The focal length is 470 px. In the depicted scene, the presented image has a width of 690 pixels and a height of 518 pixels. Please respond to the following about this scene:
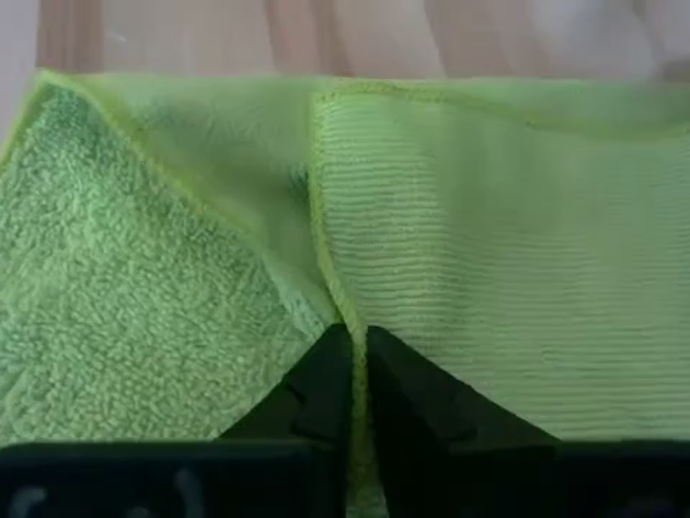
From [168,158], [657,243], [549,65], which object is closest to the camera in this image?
[168,158]

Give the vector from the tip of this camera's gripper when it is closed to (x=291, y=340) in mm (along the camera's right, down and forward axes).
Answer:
(-16, 0, 3)

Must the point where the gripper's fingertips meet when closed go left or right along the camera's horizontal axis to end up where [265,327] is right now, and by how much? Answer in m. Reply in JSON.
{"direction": "left", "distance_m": 0.023}

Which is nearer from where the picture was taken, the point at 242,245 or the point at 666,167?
the point at 242,245

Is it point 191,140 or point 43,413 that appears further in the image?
point 191,140

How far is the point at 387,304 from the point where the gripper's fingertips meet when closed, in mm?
14

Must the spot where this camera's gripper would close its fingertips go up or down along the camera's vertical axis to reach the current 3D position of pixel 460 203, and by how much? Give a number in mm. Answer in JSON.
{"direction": "up", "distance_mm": 35}

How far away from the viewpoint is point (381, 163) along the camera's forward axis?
12.9 cm

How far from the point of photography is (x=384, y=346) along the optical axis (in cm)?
9.2

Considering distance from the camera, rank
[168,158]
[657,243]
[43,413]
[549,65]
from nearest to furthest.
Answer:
[43,413]
[168,158]
[657,243]
[549,65]

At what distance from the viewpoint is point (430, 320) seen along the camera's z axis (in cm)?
11.8

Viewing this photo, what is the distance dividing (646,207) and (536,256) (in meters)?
0.043

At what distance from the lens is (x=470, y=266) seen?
5.01 inches

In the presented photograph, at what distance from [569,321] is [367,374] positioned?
0.067 metres

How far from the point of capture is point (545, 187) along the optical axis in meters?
0.145

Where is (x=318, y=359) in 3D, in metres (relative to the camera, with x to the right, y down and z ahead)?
(-0.005, 0.018, 0.084)

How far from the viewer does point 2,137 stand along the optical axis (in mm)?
122

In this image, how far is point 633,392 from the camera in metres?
0.124

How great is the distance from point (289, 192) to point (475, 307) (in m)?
0.058

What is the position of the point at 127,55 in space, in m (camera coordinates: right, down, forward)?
(-0.068, -0.063, 0.140)

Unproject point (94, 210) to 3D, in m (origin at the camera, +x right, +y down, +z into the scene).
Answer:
(-0.065, -0.012, 0.116)

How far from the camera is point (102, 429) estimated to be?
100mm

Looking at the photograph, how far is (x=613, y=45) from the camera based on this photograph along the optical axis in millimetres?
184

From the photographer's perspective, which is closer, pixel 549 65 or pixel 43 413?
pixel 43 413

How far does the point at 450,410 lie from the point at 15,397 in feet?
0.310

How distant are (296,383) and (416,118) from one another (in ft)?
0.303
